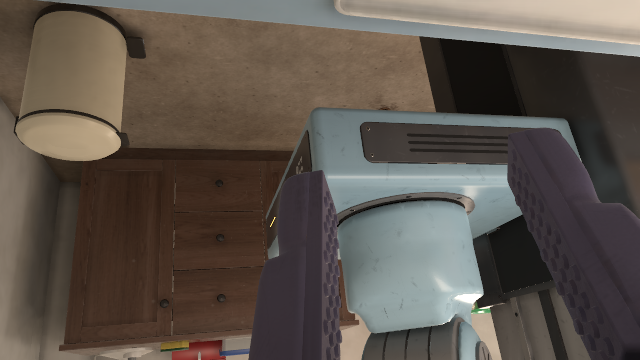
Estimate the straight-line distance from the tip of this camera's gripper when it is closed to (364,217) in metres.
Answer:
0.35

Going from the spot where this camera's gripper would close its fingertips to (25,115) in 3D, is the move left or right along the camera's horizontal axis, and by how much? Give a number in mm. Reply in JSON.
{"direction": "left", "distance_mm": 736}

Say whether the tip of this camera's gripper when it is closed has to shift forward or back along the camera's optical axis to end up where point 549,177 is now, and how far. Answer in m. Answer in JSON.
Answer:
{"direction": "back", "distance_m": 0.026}

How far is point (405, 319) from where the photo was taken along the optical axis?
44.2 centimetres

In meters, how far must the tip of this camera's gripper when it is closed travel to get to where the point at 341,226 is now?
0.38

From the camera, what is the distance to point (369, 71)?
5.513ft

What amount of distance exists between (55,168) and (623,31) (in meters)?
2.37

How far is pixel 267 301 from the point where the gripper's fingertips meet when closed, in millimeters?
41

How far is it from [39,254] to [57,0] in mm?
2135

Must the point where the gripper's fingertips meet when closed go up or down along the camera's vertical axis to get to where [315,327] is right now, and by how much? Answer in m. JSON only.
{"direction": "down", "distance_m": 0.023}

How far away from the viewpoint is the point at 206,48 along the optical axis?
1471mm

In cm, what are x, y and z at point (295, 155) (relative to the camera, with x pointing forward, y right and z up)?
(47.8, -2.6, 2.6)

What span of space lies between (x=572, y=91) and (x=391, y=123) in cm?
22.1

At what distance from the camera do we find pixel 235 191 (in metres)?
2.05

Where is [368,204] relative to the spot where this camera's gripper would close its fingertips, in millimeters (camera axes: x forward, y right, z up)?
(337, 46, -22)

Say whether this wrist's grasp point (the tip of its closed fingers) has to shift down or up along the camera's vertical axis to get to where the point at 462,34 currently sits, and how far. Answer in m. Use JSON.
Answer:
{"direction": "up", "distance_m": 0.094}

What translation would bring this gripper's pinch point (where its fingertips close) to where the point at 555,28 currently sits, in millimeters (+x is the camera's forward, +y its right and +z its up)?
(155, 139, 95)

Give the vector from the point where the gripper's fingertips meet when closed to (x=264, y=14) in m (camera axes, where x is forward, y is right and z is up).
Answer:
(0.131, -0.034, 0.094)

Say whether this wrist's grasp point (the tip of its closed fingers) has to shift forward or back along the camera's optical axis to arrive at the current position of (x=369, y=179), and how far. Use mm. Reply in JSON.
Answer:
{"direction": "forward", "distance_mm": 287}

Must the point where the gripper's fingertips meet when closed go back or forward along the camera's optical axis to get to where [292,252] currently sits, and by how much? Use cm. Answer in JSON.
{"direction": "back", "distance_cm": 2.4}
